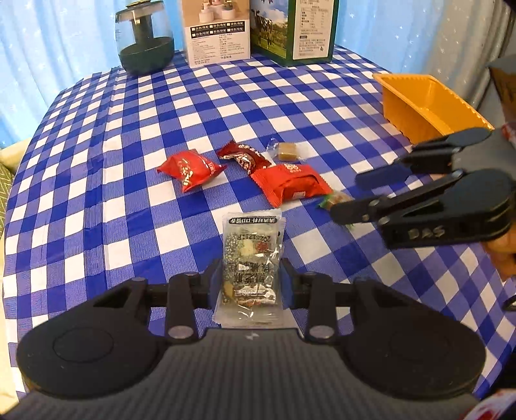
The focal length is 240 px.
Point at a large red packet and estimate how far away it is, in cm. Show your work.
Position in the image: (283, 183)
Edges: (286, 163), (295, 199)
Apparent size = √((295 - 286)² + (199 - 163)²) = 37 px
True size ≈ 3.5 cm
Depth = focal length × true size / apparent size = 240 × 3.5 / 37 = 22.7 cm
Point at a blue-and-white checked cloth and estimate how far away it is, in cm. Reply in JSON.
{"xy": [94, 217], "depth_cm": 21.4}
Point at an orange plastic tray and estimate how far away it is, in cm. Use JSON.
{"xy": [438, 112], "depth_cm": 34.2}
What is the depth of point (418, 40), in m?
0.636
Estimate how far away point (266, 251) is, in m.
0.150
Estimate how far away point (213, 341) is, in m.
0.056
